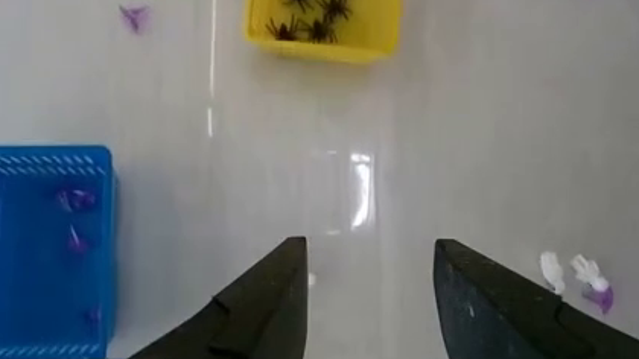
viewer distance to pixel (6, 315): 14.4 inches
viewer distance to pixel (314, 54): 14.9 inches
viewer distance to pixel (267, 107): 15.9 inches
